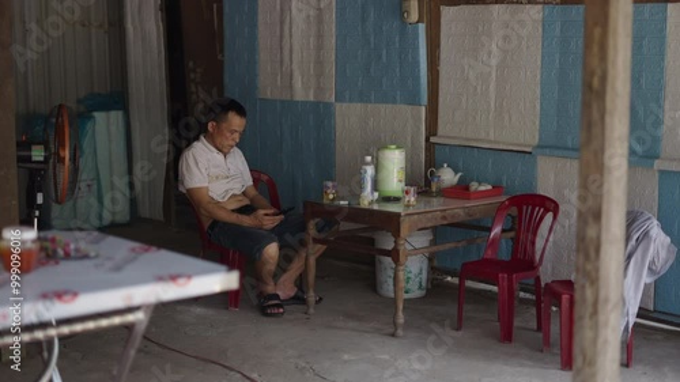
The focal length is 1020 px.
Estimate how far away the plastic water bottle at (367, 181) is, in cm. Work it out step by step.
Opposite edges: (367, 155), (367, 206)
Actual size ~ 29.0 cm
Size in pixels = 206 - 155 = 51 px
Distance from the camera = focal length * actual size / size in pixels = 1020 * 29.0 / 51 = 580.0 cm
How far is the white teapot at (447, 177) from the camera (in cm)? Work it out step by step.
Opposite edges: (430, 168), (456, 184)
Actual size ~ 19.1 cm
Size in pixels = sqrt((456 - 430)**2 + (184 - 168)**2) = 31 px
Distance from the camera = focal length * actual size / size in pixels = 1020 * 19.1 / 31 = 628.5 cm
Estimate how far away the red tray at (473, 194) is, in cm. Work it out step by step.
Opposite edges: (441, 191), (503, 191)
Actual size ~ 37.2 cm
Size in pixels = 503 - 441 = 62 px
Distance from the camera = focal length * actual size / size in pixels = 1020 * 37.2 / 62 = 612.0 cm
